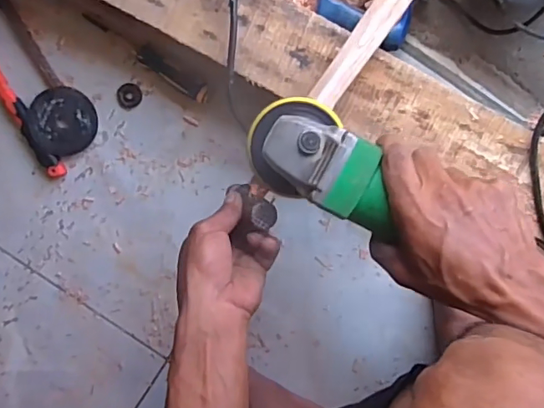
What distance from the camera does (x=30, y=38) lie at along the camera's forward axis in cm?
62.9

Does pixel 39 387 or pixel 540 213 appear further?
pixel 39 387

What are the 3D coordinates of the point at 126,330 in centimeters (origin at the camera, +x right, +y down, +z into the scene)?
(-19.2, 16.9, 67.1)

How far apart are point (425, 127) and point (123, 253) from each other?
0.414 meters

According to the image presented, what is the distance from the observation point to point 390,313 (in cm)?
61.1

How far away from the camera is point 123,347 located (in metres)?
0.677

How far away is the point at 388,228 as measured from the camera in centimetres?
37.4

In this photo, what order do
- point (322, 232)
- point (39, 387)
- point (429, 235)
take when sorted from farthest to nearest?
point (39, 387) → point (322, 232) → point (429, 235)

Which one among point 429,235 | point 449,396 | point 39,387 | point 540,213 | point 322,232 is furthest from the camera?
point 39,387

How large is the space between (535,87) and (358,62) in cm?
24.0

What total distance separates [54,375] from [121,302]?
0.143 meters

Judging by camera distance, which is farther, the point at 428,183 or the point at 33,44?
the point at 33,44

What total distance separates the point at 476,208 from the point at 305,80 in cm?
23.8

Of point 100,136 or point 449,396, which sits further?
point 100,136

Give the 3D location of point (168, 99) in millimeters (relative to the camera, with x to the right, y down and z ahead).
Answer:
(-126, -128, 615)

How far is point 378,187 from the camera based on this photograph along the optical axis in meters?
0.365

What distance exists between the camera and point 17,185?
658 millimetres

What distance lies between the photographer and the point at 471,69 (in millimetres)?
565

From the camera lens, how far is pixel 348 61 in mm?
463

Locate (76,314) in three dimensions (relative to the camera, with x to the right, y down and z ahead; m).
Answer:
(-0.259, 0.148, 0.678)

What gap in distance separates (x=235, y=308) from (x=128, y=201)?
290mm

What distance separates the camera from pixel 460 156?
0.490m

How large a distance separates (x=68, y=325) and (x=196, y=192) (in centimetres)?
25.5
